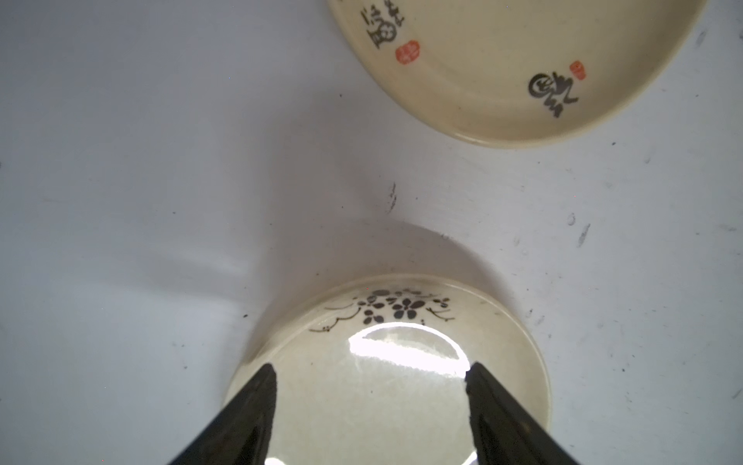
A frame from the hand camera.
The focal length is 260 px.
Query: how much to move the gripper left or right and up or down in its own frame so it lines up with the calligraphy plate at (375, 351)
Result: right 0.003 m, down 0.020 m
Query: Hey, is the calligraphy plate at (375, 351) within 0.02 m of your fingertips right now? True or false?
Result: false
